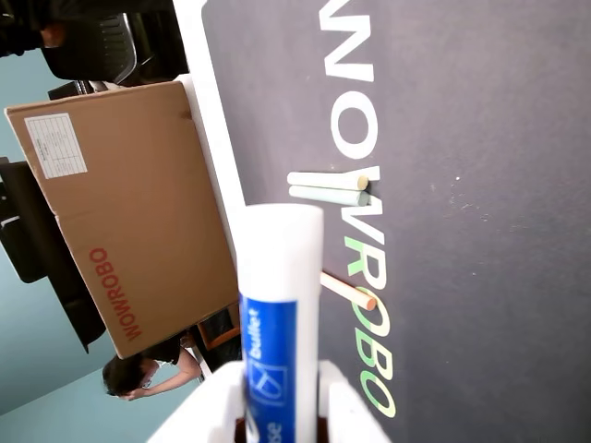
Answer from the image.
how far away is the point at 391,81 from the camera in this shot
Give it in m. Round it. Answer: 0.16 m
how far away is the point at 153,145 from the camera in this shot
Give it in m. Round it. Answer: 0.47 m
how far away is the point at 344,40 from the camera in this shot
Give it in m. Round it. Answer: 0.17 m
